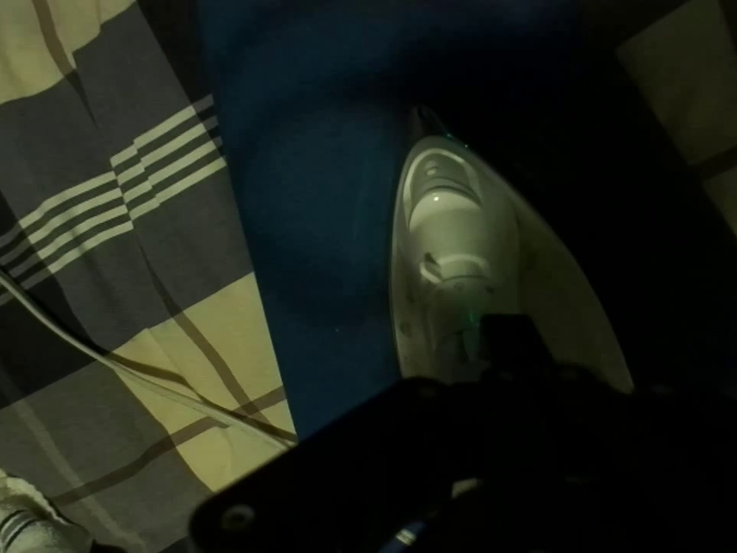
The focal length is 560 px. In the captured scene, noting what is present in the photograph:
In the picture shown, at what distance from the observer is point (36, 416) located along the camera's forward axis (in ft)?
1.359

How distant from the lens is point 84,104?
0.345 m

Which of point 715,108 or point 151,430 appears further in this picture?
point 151,430

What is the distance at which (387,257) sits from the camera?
31.2 centimetres

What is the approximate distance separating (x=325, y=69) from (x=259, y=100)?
0.130 ft

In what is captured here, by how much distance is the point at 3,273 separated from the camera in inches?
15.03

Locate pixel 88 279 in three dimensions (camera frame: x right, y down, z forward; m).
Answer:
(-0.177, 0.002, 0.373)

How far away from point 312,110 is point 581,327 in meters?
0.175

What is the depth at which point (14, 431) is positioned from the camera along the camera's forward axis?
422mm

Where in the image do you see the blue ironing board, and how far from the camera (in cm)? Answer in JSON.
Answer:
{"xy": [312, 216], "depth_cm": 31.5}

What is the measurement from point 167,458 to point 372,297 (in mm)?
210

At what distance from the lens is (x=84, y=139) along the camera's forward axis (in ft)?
1.147

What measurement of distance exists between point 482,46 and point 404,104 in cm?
4.7

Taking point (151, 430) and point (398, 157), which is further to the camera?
point (151, 430)

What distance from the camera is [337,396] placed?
0.349 m

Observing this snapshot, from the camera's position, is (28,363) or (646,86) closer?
(646,86)

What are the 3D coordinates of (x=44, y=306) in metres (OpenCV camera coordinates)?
(-0.211, 0.019, 0.384)

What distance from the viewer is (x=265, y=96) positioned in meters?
0.304

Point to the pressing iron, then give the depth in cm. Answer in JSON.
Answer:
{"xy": [462, 239], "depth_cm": 21.3}
